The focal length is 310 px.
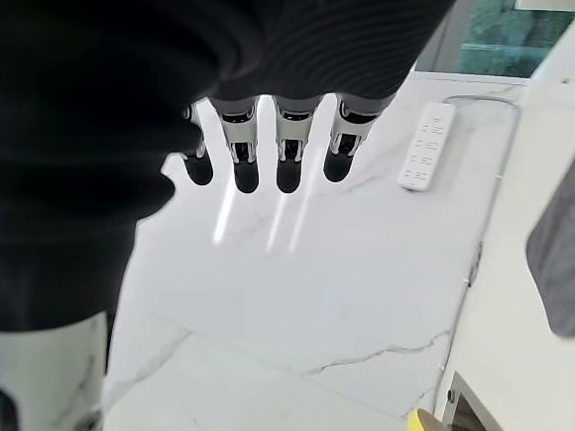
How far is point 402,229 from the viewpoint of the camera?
82.9 centimetres

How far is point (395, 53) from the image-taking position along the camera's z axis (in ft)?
0.26

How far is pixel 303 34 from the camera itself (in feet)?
0.23

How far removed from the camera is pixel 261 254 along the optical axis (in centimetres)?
92.5

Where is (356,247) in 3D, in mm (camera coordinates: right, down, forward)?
(183, 87, 853)

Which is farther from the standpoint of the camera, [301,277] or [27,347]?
[301,277]

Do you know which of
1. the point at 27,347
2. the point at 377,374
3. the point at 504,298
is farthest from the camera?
the point at 377,374

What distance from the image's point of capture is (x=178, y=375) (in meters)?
0.96

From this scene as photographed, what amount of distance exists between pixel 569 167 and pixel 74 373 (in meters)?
0.62

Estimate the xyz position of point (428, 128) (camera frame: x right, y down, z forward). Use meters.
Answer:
(0.349, -0.216, 0.824)

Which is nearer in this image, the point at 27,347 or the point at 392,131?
the point at 27,347

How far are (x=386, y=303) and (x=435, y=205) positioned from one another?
27.5 centimetres

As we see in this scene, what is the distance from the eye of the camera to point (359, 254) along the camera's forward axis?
848 mm

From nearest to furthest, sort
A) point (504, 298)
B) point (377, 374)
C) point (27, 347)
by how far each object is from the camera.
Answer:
point (27, 347) < point (504, 298) < point (377, 374)

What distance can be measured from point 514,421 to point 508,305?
20.2 centimetres

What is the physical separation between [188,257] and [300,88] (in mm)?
989

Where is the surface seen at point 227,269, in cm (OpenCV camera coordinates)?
(-18.8, 16.8, 95.2)

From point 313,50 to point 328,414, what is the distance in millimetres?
931

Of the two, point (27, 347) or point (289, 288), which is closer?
point (27, 347)

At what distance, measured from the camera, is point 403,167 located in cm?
84.4

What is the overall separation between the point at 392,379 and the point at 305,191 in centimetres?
53.5

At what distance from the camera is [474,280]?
2.522 feet

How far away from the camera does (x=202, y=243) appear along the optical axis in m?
0.99
